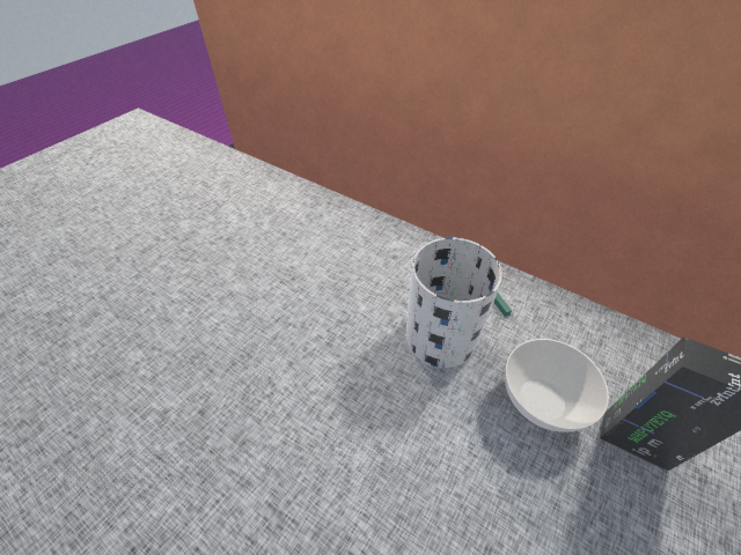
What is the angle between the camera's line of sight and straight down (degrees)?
42 deg.
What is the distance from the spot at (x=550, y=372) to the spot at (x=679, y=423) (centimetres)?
16.4 cm.
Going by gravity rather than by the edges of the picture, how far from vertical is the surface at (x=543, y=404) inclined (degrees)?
90 deg.
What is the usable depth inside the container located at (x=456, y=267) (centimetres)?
15.5 cm.
